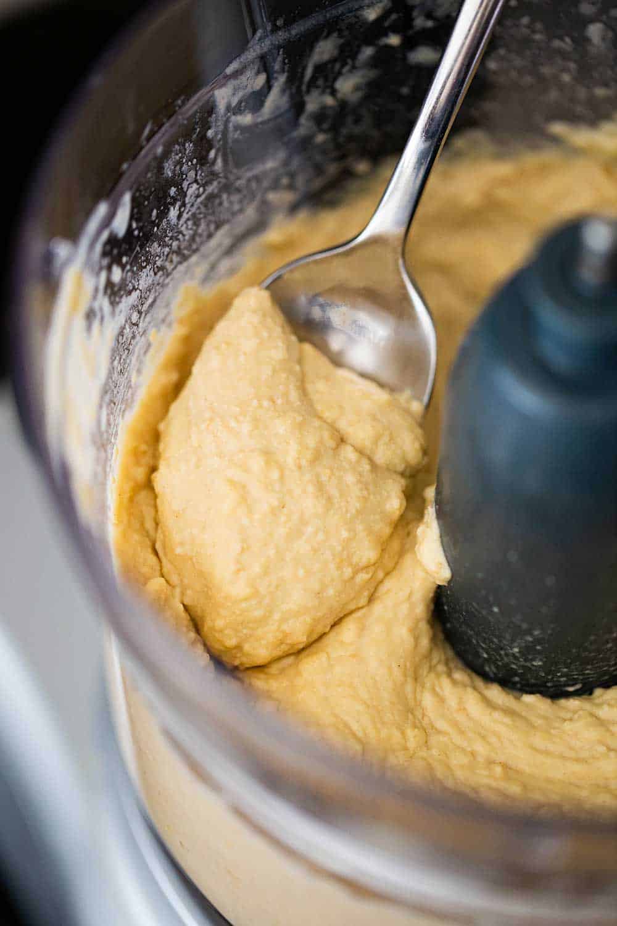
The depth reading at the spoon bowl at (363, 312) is 36.2 cm.
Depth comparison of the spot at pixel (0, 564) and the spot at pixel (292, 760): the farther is the spot at pixel (0, 564).
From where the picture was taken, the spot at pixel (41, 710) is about 36.0 cm away.
